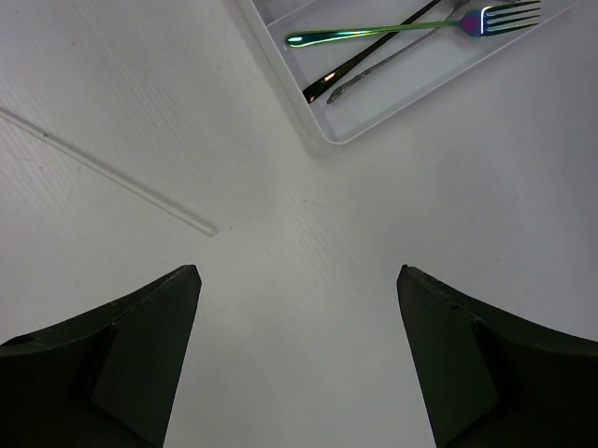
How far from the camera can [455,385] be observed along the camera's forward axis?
0.093 meters

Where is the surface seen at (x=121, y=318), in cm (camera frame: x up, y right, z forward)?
(-2.4, -4.3, 9.0)

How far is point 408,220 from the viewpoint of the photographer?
1.151 feet

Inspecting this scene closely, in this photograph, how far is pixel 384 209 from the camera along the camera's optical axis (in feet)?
1.129

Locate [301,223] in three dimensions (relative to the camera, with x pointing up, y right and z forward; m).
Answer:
(-0.001, 0.005, 0.331)

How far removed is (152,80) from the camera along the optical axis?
11.26 inches

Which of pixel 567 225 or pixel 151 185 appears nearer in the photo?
pixel 151 185

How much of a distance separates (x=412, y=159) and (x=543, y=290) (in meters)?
0.218

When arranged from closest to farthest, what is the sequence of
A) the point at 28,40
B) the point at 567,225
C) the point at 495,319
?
1. the point at 495,319
2. the point at 28,40
3. the point at 567,225

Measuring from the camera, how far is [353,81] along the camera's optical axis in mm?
307

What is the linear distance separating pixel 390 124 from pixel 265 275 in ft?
0.578

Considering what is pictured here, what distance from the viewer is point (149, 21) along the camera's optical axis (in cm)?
27.8

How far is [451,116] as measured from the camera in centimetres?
34.0

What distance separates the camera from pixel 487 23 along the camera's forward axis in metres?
0.308

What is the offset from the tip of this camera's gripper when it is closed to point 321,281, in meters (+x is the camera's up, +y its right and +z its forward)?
(-0.034, 0.024, 0.195)

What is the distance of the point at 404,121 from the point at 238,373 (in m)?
0.278

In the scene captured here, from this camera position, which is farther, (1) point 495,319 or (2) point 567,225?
(2) point 567,225

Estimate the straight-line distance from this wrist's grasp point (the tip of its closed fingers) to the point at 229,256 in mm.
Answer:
183

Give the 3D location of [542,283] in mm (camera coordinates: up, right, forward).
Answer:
(-66, 268, 396)

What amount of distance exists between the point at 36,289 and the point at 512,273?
44.9 centimetres

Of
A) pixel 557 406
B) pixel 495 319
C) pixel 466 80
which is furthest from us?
pixel 466 80

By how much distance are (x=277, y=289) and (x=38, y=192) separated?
0.210m

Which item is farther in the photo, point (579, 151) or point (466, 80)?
point (579, 151)

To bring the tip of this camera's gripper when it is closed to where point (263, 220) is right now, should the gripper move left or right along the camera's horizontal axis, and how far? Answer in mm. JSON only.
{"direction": "left", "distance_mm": 28}

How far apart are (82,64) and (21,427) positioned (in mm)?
287

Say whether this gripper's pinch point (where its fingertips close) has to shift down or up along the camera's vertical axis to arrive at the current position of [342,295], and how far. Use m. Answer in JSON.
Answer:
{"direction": "down", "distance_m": 0.049}

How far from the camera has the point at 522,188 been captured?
0.369 meters
